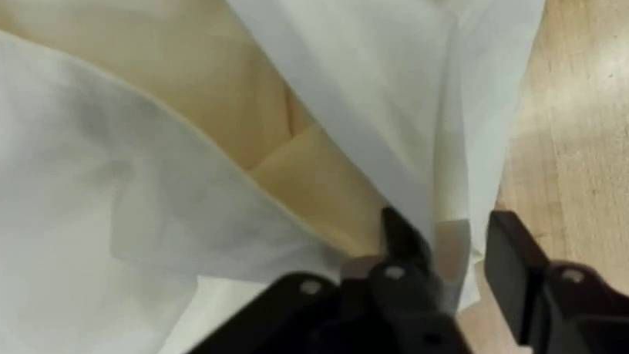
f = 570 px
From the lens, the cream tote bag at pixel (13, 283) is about 20.9 centimeters away.
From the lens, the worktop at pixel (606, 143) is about 24.3 centimeters away.
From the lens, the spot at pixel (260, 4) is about 15.9 centimeters away.
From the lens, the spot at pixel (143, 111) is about 19.6 centimeters away.
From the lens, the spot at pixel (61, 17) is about 21.2 centimeters away.
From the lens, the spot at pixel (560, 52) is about 23.4 centimeters away.
